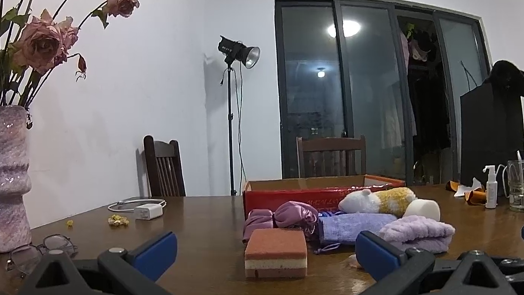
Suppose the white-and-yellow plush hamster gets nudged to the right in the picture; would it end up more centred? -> no
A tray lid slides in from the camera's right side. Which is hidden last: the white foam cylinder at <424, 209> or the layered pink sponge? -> the layered pink sponge
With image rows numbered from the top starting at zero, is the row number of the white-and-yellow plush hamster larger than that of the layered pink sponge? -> no
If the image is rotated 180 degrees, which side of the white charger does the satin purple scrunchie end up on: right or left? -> left
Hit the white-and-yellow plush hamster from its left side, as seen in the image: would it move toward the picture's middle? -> no
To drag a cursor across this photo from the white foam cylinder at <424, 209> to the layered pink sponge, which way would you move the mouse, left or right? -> left
